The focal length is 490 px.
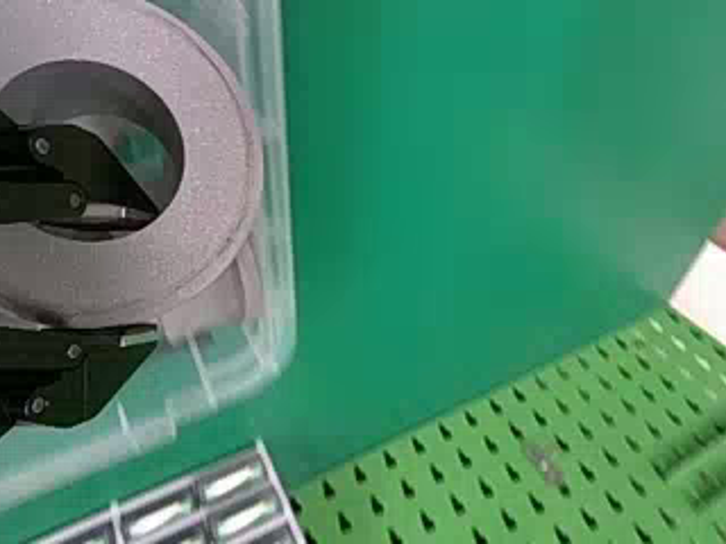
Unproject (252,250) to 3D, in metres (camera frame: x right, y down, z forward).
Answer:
(-0.050, -0.010, 0.224)

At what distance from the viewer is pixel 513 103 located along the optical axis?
1.450 ft

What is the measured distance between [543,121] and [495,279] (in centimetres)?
20.5

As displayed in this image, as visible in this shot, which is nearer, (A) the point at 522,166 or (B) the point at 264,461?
(A) the point at 522,166

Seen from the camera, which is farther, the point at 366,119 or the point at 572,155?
the point at 572,155

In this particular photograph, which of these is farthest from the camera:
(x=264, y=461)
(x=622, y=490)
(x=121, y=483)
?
(x=622, y=490)

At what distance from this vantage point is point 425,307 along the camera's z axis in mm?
569

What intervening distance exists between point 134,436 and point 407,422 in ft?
1.749

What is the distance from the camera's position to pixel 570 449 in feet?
2.430

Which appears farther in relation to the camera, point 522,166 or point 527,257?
point 527,257

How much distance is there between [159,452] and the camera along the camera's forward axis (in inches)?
19.40

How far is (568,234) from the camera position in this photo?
0.626m

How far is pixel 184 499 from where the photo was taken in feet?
1.672

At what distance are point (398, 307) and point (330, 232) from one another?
0.497 feet

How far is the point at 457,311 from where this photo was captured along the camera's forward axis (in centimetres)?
60.9

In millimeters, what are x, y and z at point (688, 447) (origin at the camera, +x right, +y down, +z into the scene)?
(502, 272, 753)

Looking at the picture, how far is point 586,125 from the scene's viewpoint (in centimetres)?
51.0

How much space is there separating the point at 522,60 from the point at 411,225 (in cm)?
17.2

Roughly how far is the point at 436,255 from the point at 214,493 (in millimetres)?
345

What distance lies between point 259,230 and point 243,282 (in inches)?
1.50

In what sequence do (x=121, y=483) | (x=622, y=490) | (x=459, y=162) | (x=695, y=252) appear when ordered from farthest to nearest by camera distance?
(x=695, y=252), (x=622, y=490), (x=121, y=483), (x=459, y=162)

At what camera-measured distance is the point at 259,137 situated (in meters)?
0.153

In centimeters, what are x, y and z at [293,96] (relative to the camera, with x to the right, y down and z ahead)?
(-4.8, -12.2, 33.9)
